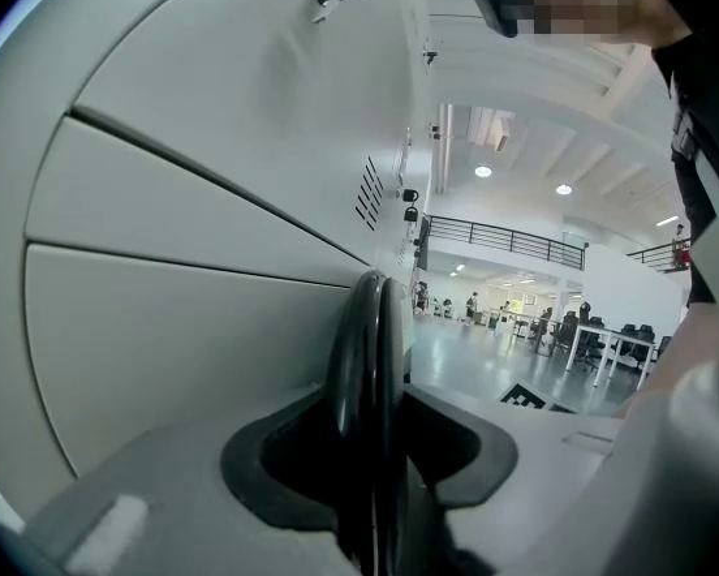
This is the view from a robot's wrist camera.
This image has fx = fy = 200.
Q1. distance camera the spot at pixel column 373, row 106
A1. around 14.6 centimetres

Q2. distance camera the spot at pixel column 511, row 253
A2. around 525.9 centimetres

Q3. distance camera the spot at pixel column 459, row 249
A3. around 584.2 centimetres

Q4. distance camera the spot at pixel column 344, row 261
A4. around 17.0 centimetres

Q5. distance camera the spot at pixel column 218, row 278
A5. around 6.5 centimetres

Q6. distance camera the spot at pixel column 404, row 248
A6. around 48.8 centimetres

